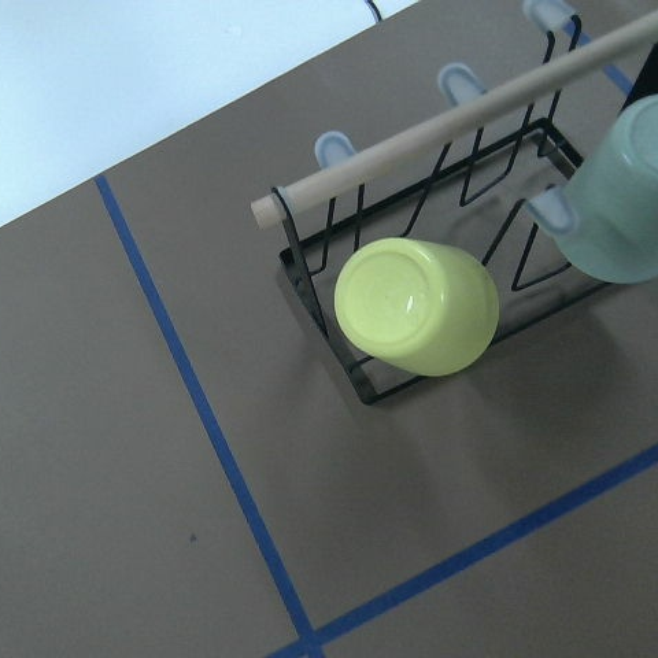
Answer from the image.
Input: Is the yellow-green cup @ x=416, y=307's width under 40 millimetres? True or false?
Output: false
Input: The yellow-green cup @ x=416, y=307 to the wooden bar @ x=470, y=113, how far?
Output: 98 millimetres
